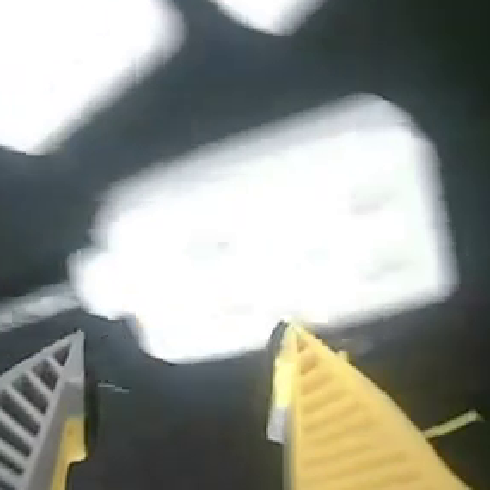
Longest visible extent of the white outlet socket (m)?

~0.066 m

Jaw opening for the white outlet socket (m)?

~0.035 m

